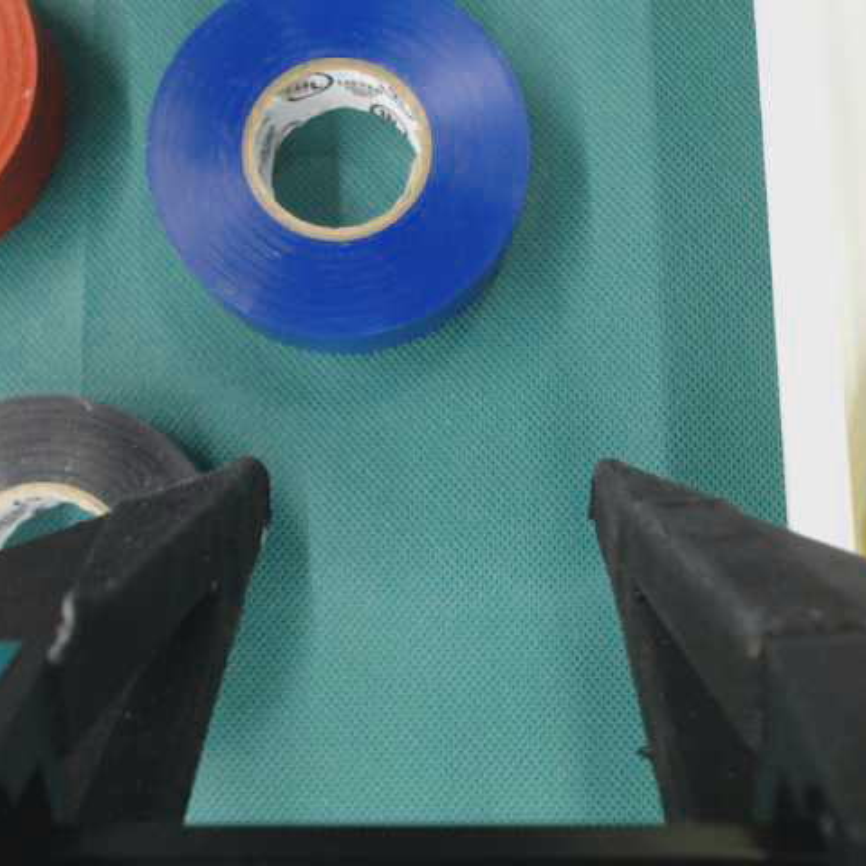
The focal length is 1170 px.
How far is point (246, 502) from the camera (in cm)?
14.3
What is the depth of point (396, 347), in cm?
24.0
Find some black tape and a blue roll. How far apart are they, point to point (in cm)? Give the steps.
Black tape: pixel (76, 442), depth ≈ 22.2 cm
Blue roll: pixel (267, 64), depth ≈ 23.0 cm
Difference in the image plane ≈ 8.2 cm
Depth difference = 23.0 − 22.2 = 0.8 cm
Straight-line distance = √(difference in the image plane² + depth difference²) = √(8.2² + 0.8²) = 8.2 cm
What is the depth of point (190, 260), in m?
0.226
